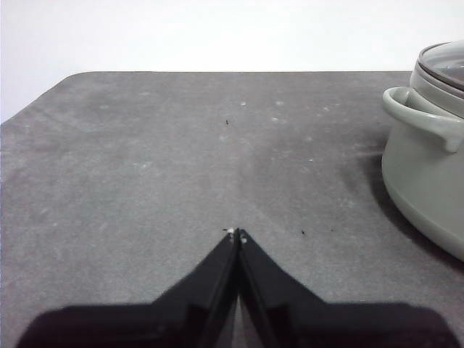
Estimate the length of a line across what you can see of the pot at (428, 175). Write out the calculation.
True size ≈ 16.5 cm
Edge pixels: (422, 51), (422, 233)
Size in pixels = 233 − 51 = 182 px
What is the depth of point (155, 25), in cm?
68.5
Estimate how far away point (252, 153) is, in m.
0.432
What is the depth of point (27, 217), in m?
0.321
